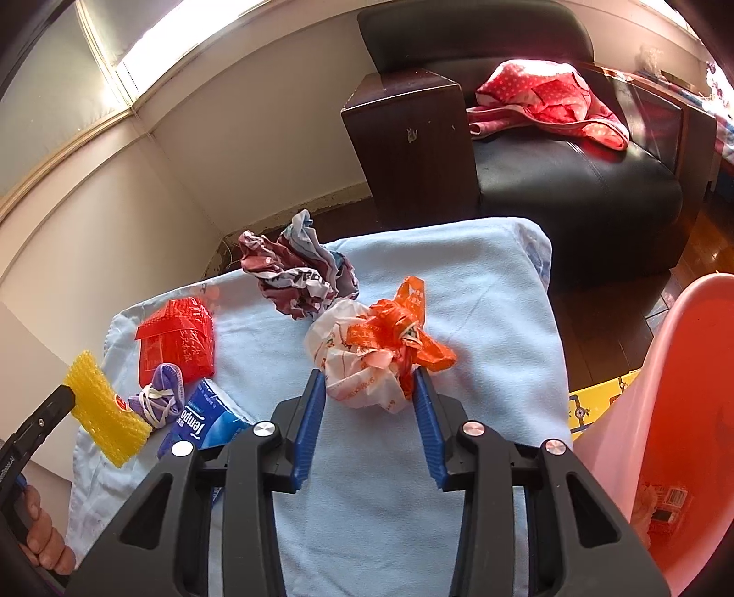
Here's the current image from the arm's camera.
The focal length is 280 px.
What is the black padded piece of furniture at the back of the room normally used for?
It is normally used for sitting on.

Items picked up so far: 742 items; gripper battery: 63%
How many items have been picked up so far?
742 items

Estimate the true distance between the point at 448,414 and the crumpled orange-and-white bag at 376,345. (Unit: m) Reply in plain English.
Roughly 0.044 metres in a straight line.

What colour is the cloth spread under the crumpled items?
Light blue

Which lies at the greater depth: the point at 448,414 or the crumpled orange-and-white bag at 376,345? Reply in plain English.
I'd go with the crumpled orange-and-white bag at 376,345.

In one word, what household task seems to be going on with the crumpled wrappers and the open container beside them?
Tidying

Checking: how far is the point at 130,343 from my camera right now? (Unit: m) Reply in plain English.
Looks like 0.275 metres.

